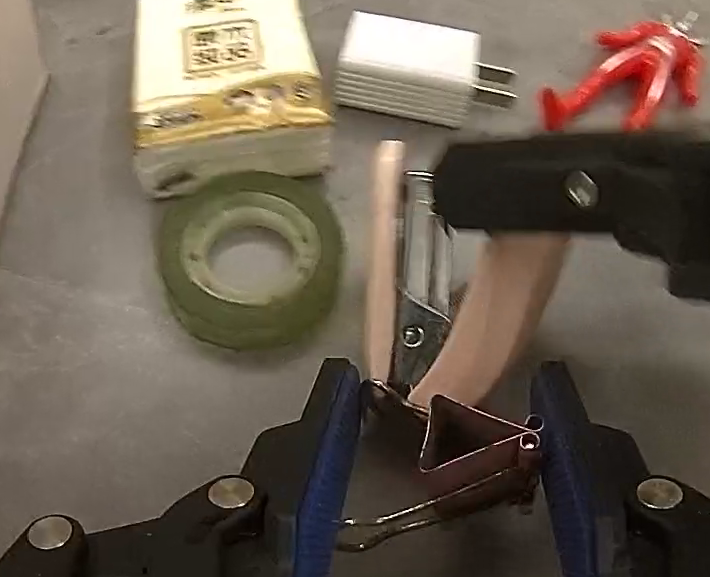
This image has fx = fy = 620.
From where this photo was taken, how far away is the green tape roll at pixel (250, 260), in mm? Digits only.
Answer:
161
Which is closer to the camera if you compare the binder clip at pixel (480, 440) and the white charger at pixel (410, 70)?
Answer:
binder clip
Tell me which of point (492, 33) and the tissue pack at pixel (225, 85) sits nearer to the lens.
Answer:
tissue pack at pixel (225, 85)
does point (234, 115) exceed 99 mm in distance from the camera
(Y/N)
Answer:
Y.
